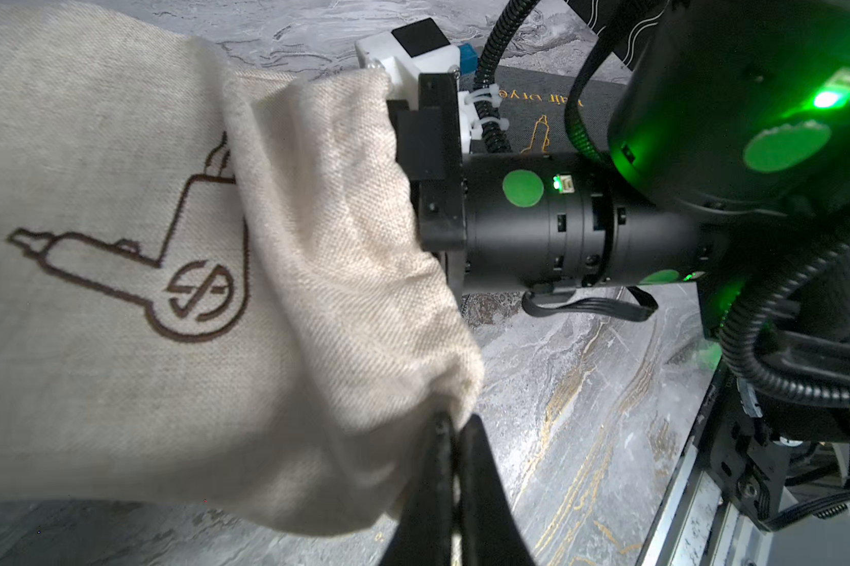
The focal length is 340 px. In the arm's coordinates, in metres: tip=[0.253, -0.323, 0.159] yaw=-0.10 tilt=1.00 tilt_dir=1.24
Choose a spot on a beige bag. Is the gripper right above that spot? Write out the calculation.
Beige bag: pixel (190, 273)
Going straight down, the gripper lands at: (382, 438)
Gap right in the picture ≈ -0.084 m
Gap up in the picture ≈ 0.043 m
Picture right, in the arm's axes = (cos(yaw), sin(yaw)) = (cos(-0.10), sin(-0.10)) = (0.995, -0.100)
Picture up, in the arm's axes = (-sin(yaw), cos(yaw)) = (0.100, 0.995)
Move = gap right × picture right + gap up × picture up = -0.084 × (0.995, -0.100) + 0.043 × (0.100, 0.995) = (-0.079, 0.051) m
Target = tip + move = (0.253, -0.323) + (-0.079, 0.051) = (0.174, -0.272) m
Length of the move = √((-0.079)² + 0.051²) = 0.094 m
Lined up (within 0.02 m)? 0.094 ≥ 0.02, so no
